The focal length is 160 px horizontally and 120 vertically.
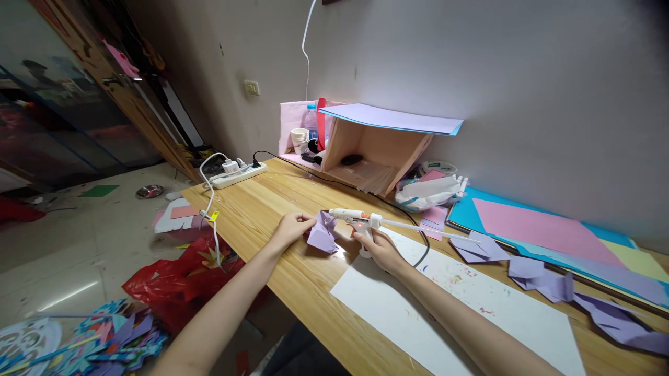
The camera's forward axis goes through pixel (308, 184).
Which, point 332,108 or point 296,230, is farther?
point 332,108

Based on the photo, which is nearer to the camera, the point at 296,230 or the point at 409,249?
the point at 296,230

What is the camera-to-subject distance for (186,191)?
0.490 m

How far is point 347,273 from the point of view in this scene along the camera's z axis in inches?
11.83

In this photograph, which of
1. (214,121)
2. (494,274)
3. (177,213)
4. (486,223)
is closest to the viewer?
(494,274)

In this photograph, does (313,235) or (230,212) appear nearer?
(313,235)

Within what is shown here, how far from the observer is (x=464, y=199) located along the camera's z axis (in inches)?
17.69

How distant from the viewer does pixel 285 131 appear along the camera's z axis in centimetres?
60.9

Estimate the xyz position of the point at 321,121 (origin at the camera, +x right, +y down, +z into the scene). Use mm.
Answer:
(48, -303, 595)

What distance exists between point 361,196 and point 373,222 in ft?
0.669

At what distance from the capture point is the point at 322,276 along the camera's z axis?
301 mm

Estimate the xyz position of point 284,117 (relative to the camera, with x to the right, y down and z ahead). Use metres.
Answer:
(-0.078, -0.303, 0.559)

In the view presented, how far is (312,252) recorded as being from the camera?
13.04 inches

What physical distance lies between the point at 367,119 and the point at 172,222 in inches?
44.20

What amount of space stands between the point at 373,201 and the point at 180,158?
1.405 m

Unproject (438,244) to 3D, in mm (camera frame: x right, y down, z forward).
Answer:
(281, 171, 356)

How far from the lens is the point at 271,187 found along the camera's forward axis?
516mm

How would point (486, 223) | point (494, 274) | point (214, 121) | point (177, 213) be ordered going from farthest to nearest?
1. point (214, 121)
2. point (177, 213)
3. point (486, 223)
4. point (494, 274)

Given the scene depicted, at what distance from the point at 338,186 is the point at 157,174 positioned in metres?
2.039

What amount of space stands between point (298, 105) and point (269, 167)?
299mm

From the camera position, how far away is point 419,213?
1.423 feet

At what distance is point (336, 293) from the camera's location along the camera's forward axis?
0.277 metres

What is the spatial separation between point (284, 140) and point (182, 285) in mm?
819
